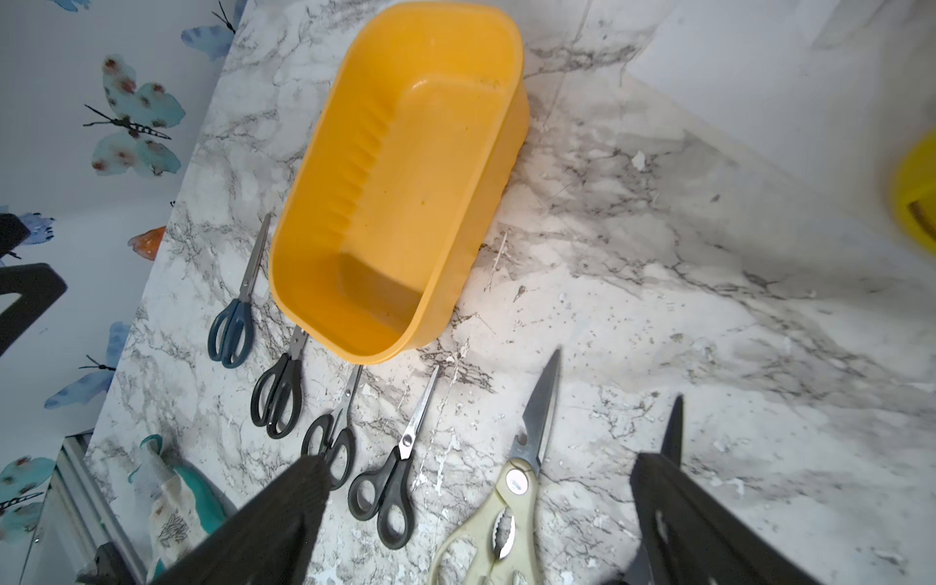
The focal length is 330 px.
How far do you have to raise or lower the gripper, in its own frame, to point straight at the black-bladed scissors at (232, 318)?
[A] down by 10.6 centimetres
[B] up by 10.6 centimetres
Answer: [A] down by 10.6 centimetres
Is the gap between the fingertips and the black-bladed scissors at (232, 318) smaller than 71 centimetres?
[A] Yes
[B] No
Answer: [A] Yes
